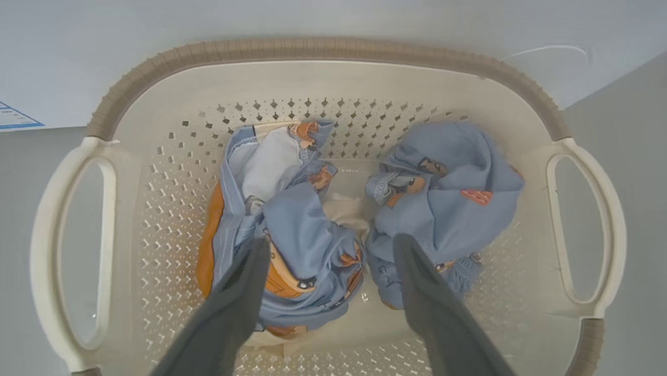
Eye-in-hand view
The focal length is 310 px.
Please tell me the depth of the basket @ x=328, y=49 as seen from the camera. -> about 186 mm
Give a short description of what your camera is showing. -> I'm looking down into a cream-coloured basket with perforated sides, a brown-trimmed rim and a looped handle at each end. Inside are two crumpled bundles of blue-grey fabric with orange and white patterned parts. Two dark, blurry gripper fingers reach in from the bottom of the view, and there is a pale surface behind the basket.
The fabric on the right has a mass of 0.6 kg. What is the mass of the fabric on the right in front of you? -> 0.6 kg
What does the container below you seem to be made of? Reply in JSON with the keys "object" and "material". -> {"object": "container", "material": "plastic"}
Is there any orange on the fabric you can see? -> Yes, there is.
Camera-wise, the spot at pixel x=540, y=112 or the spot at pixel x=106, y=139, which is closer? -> the spot at pixel x=106, y=139
